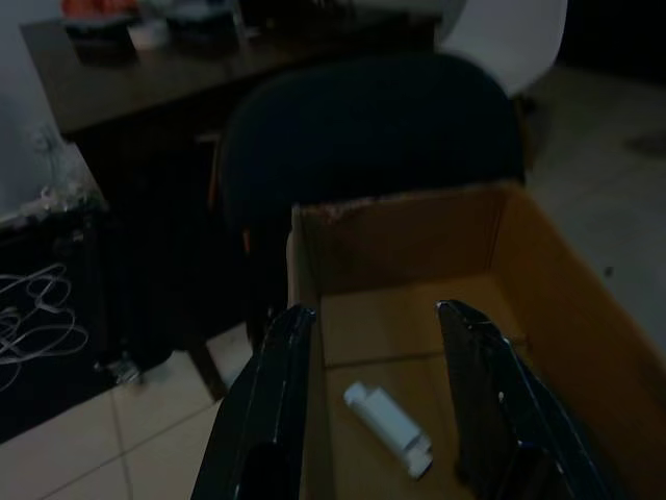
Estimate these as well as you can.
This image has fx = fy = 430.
Query: Not the pixel distance, the real one: how far is the spot at pixel (132, 347) from the spot at pixel (483, 196)? Report lengths in millimeters.
Result: about 910 millimeters
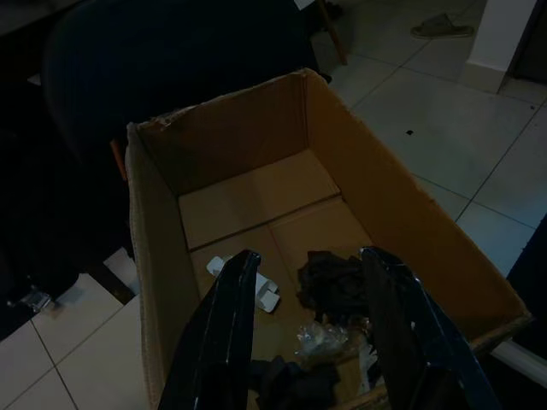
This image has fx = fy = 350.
Query: Not the pixel distance, the real one: how far is the spot at pixel (41, 302) from the spot at pixel (349, 202)? Report lengths in millimeters.
Result: about 913 millimeters
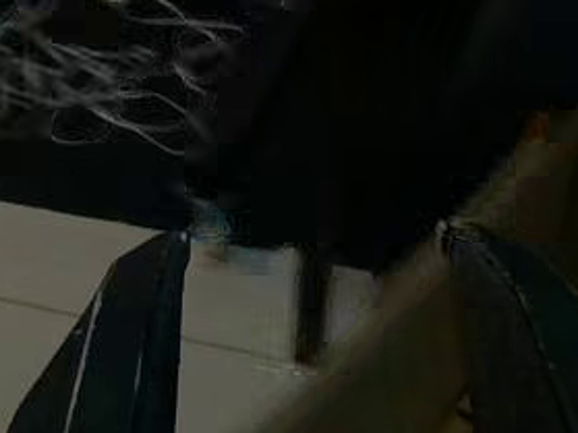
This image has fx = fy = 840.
Query: Not the pixel distance, the real one: how far is the spot at pixel (448, 100) from the spot at pixel (576, 100)? Report lengths in millimeters.
Result: about 85 millimeters
